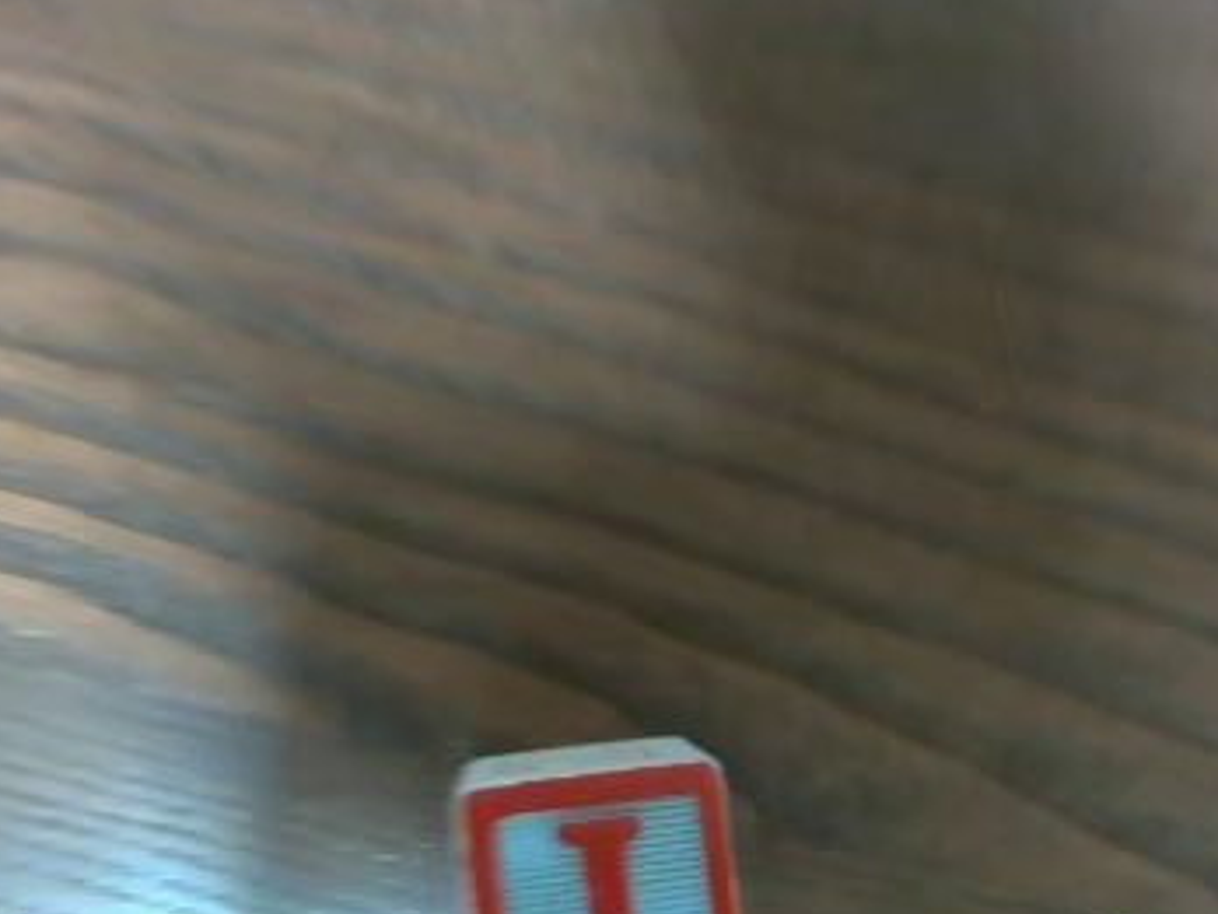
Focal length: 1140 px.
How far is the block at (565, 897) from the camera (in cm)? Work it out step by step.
Real size ≈ 2.9 cm
Opposite edges: (474, 909), (732, 878)
Apparent size = √((732 - 474)² + (909 - 878)²) = 260 px
Depth = focal length · real size / apparent size = 1140 · 2.9 / 260 = 12.7 cm
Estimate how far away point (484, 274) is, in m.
0.161
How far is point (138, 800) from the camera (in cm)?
15.5
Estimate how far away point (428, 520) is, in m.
0.158
